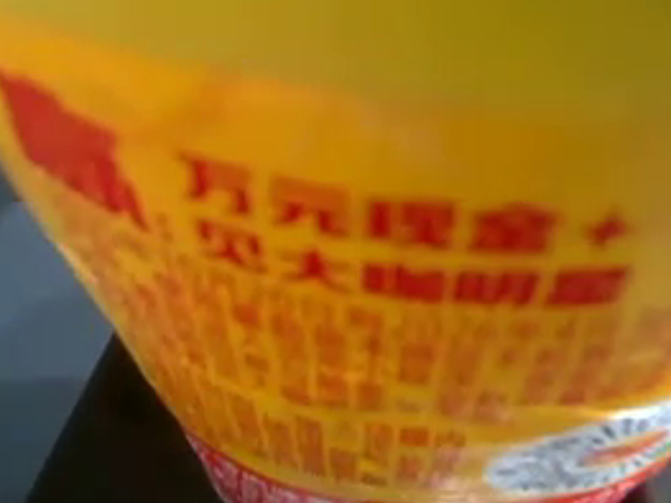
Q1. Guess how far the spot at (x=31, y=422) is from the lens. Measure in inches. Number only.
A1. 9.4

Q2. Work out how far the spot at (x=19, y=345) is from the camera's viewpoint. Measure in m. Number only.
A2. 0.253

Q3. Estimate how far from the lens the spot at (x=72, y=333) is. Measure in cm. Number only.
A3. 26.0

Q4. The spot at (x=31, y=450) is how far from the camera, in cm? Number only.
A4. 23.3

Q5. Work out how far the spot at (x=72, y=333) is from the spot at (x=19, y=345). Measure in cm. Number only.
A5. 1.6

